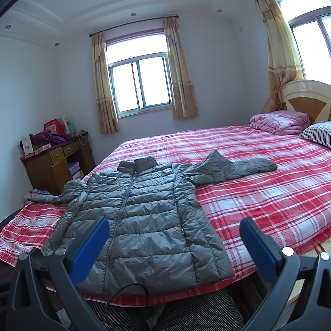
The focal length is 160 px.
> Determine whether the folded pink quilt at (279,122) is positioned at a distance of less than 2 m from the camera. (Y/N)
Y.
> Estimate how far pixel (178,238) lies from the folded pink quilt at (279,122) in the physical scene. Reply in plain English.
The segment joining the folded pink quilt at (279,122) and pixel (178,238) has a length of 1.32 m.
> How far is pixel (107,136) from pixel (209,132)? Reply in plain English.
The distance of pixel (107,136) from pixel (209,132) is about 1.74 m.
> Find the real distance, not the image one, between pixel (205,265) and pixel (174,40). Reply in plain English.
Measured point to point, pixel (205,265) and pixel (174,40) are 2.73 m apart.
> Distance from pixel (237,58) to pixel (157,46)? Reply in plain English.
The direct distance between pixel (157,46) and pixel (237,58) works out to 1.38 m.
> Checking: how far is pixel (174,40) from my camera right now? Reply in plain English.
The distance between the lens and pixel (174,40) is 1.88 m.
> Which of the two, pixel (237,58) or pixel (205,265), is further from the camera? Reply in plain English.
In this photo, of pixel (237,58) and pixel (205,265), the more distant one is pixel (237,58).
